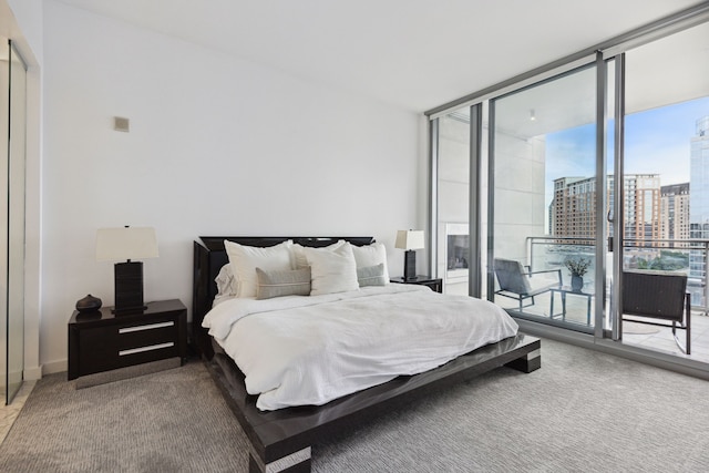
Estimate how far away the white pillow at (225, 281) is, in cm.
300.0
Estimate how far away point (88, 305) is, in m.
2.516
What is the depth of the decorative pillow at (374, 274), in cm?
332.6
